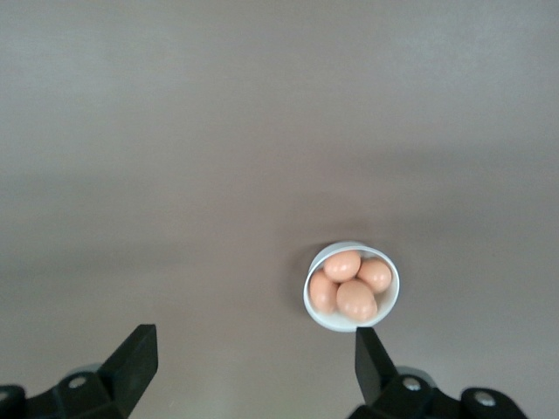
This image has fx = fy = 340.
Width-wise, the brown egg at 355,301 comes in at 42 millimeters.
